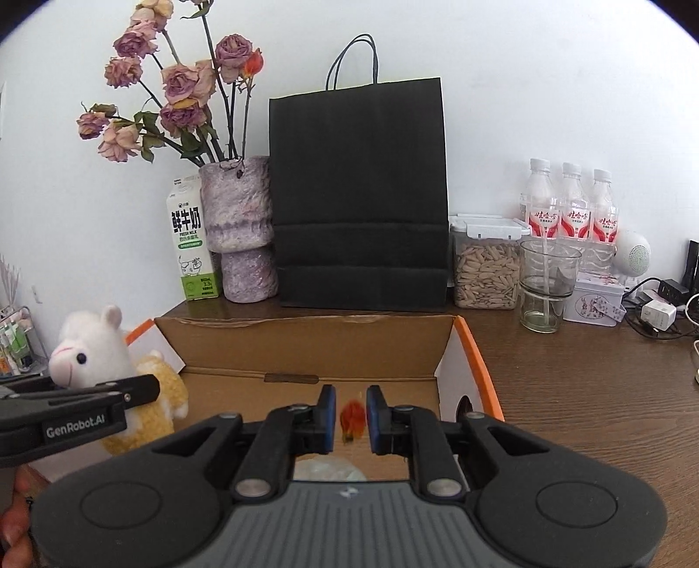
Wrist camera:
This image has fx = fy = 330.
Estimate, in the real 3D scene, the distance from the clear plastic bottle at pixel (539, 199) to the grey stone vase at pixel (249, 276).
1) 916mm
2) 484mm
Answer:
2
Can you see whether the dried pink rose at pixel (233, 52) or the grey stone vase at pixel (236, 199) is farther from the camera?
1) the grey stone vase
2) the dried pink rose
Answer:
1
